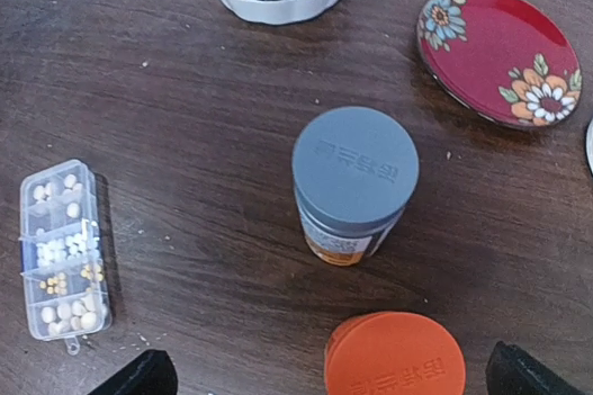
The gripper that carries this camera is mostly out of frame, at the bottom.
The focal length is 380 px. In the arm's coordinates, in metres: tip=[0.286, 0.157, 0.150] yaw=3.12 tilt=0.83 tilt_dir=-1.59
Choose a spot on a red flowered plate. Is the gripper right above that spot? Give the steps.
Red flowered plate: pixel (491, 47)
Spot straight below the gripper: (331, 365)
Gap right in the image ≈ 0.147 m
Gap up in the image ≈ 0.236 m
Image right, in the arm's axes = (cos(yaw), sin(yaw)) = (cos(3.12), sin(3.12)) = (-1.000, 0.022)
Image up, in the arm's axes = (-sin(yaw), cos(yaw)) = (-0.022, -1.000)
Move = gap right × image right + gap up × image up = 0.147 × (-1.000, 0.022) + 0.236 × (-0.022, -1.000) = (-0.152, -0.233) m
New position = tip + move = (0.286, 0.157) + (-0.152, -0.233) = (0.134, -0.076) m
Length of the move = √((-0.152)² + (-0.233)²) = 0.278 m
Lined up (within 0.02 m)? 0.278 ≥ 0.02, so no
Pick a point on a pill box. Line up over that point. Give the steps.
Pill box: pixel (61, 239)
Spot straight below the gripper: (331, 365)
Gap right in the image ≈ -0.200 m
Gap up in the image ≈ 0.065 m
Image right, in the arm's axes = (cos(yaw), sin(yaw)) = (cos(3.12), sin(3.12)) = (-1.000, 0.022)
Image up, in the arm's axes = (-sin(yaw), cos(yaw)) = (-0.022, -1.000)
Move = gap right × image right + gap up × image up = -0.200 × (-1.000, 0.022) + 0.065 × (-0.022, -1.000) = (0.199, -0.069) m
New position = tip + move = (0.286, 0.157) + (0.199, -0.069) = (0.485, 0.088) m
Length of the move = √(0.199² + (-0.069)²) = 0.211 m
Already lined up (within 0.02 m)? 0.211 ≥ 0.02, so no
